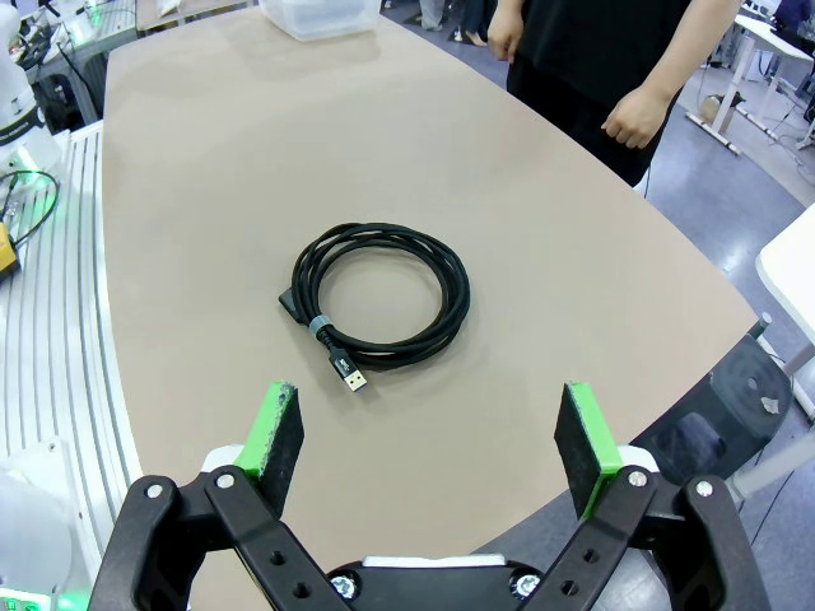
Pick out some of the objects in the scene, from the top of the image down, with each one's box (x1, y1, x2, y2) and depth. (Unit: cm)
white table: [27, 0, 138, 125], 145.0 cm
white table: [103, 9, 755, 568], 53.8 cm
white table: [0, 122, 141, 594], 47.7 cm
white table: [731, 206, 815, 498], 48.0 cm
coiled black USB cable: [279, 223, 470, 391], 33.9 cm

